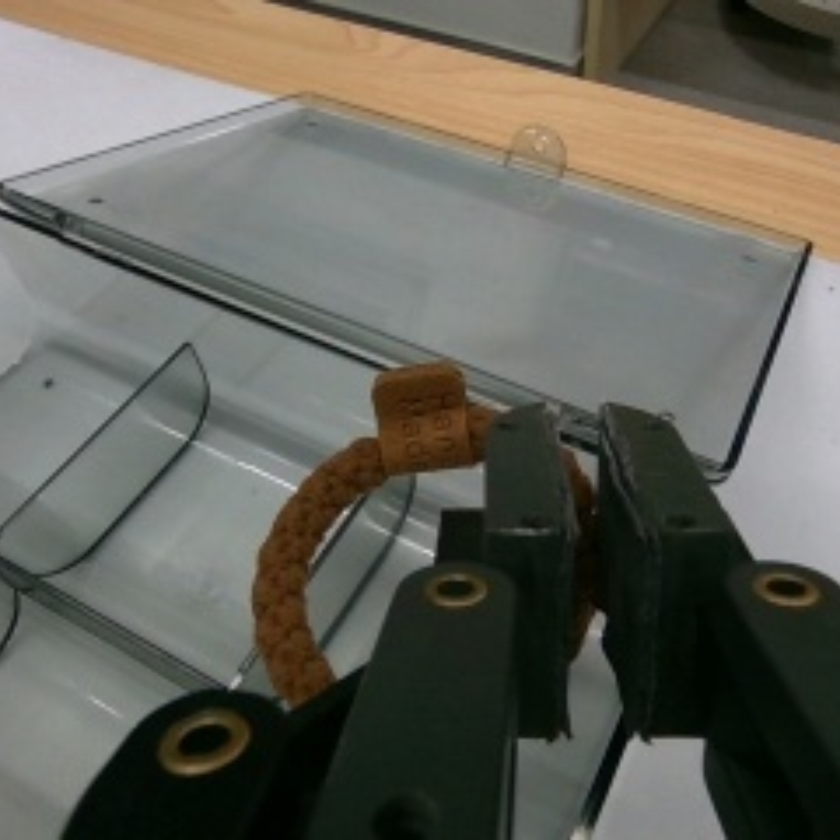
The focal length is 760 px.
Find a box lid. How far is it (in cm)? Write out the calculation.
Location: (421, 243)
Edge pixels: (177, 132), (766, 366)
Span in pixels = sqrt((766 - 177)^2 + (366 - 132)^2) = 634 px
Actual span: about 18.4 cm
Depth = focal length * actual span / span in pixels = 760 * 18.4 / 634 = 22.1 cm
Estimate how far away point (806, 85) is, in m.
1.477
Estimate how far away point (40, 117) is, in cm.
27.9
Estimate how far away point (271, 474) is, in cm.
18.1
